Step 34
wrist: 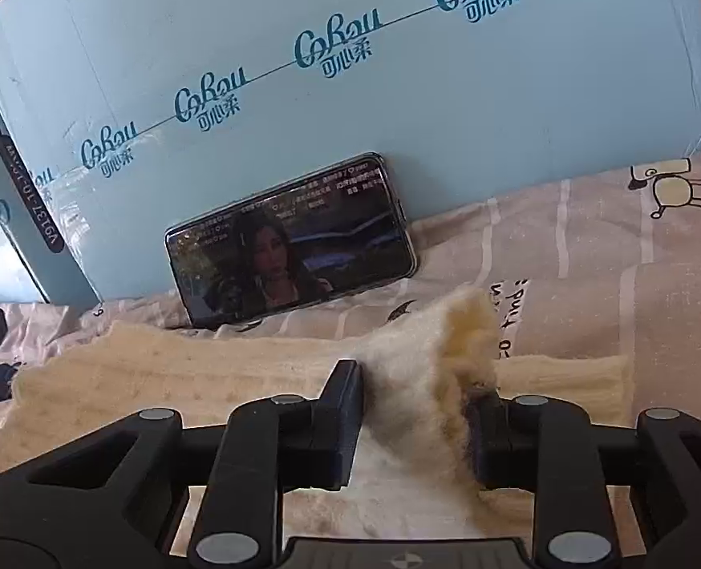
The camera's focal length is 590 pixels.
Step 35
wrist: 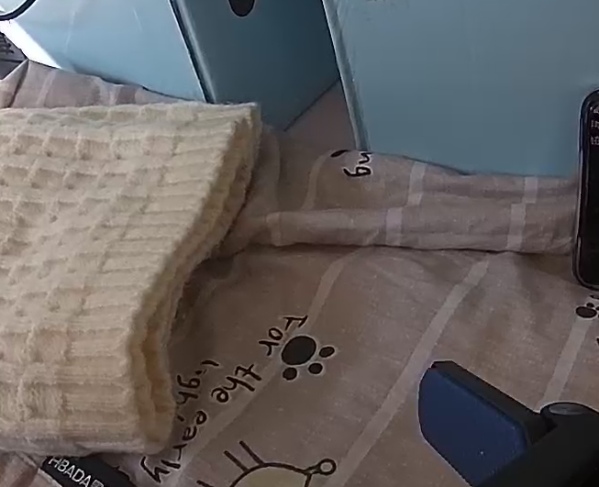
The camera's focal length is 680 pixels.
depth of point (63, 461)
0.220 m
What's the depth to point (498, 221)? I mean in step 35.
0.251 m
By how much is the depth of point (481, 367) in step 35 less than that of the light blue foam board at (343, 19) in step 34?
0.089 m
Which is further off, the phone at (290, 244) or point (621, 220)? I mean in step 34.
the phone at (290, 244)
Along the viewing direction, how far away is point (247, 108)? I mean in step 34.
0.343 m
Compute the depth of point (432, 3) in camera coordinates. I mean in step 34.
0.296 m
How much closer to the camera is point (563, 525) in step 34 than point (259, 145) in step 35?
0.249 m
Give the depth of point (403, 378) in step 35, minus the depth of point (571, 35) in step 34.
-0.064 m
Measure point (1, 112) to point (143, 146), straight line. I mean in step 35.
0.099 m
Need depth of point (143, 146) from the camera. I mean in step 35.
0.290 m
